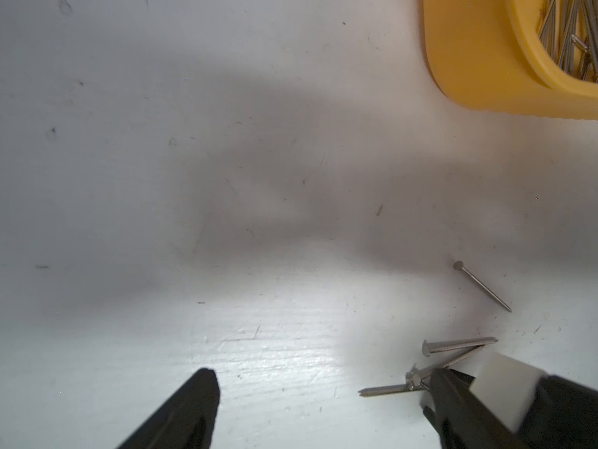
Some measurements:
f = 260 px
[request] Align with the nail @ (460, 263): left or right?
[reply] right
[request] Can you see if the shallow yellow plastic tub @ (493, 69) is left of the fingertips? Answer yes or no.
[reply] no
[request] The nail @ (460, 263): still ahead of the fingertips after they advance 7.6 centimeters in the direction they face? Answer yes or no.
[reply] yes
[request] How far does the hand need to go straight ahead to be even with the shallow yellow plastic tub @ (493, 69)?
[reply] about 9.0 centimeters
